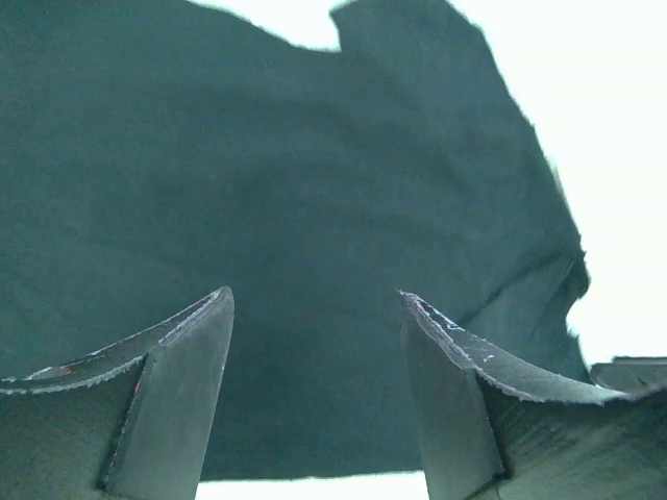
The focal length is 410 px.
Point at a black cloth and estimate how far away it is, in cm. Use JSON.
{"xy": [189, 155], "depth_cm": 29.4}
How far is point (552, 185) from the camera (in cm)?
48.4
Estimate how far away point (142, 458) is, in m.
0.08
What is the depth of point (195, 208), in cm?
29.1
